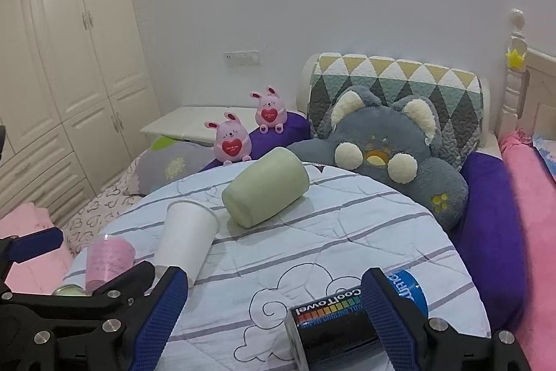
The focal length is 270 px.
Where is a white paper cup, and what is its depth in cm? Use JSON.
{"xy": [191, 226], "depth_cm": 29.8}
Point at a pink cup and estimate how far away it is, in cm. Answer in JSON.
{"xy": [109, 255], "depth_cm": 28.0}
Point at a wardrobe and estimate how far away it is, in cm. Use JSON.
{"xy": [81, 65], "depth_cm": 129.4}
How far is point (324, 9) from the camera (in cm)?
91.7
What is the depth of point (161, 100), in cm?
189.5
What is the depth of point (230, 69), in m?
1.39
